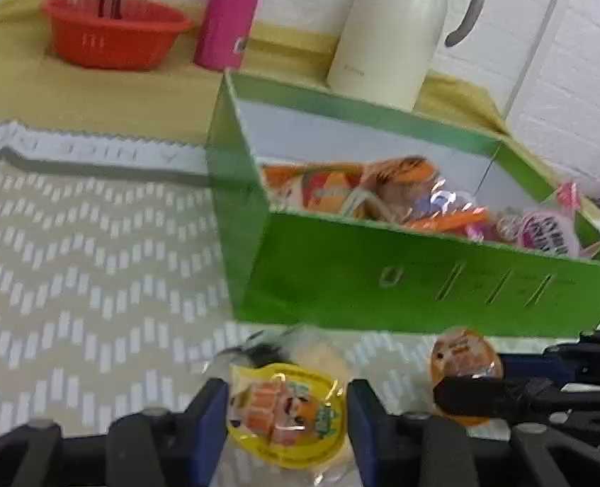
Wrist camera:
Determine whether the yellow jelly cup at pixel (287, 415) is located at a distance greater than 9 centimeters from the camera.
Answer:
Yes.
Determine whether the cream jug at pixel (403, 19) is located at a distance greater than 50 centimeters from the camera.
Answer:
Yes.
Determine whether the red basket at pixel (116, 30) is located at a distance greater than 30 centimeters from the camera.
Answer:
Yes.
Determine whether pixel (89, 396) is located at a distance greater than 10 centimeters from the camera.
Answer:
Yes.
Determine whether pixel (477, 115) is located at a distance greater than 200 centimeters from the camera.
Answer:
No.
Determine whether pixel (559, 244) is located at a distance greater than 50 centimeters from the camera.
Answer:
No.
